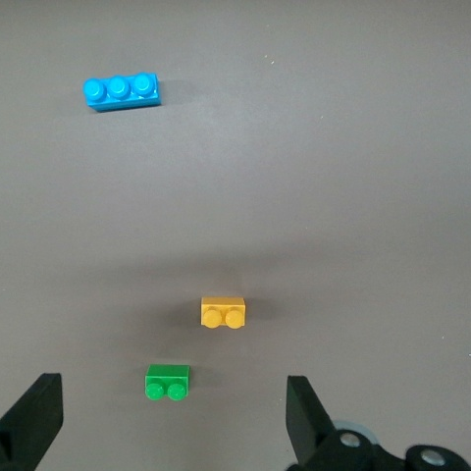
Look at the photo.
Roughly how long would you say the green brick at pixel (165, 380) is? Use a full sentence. In real life, the green brick at pixel (165, 380) is about 62 millimetres long.
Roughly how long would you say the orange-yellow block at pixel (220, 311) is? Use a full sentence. In real life, the orange-yellow block at pixel (220, 311) is about 60 millimetres long.
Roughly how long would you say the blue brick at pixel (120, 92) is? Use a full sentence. In real life, the blue brick at pixel (120, 92) is about 95 millimetres long.
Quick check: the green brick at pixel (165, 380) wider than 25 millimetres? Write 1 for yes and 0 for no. 1
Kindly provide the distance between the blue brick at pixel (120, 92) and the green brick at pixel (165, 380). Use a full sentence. The segment joining the blue brick at pixel (120, 92) and the green brick at pixel (165, 380) has a length of 409 millimetres.
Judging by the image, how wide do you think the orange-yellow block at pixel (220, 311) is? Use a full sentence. A gripper closing on the orange-yellow block at pixel (220, 311) needs an opening of about 40 millimetres.
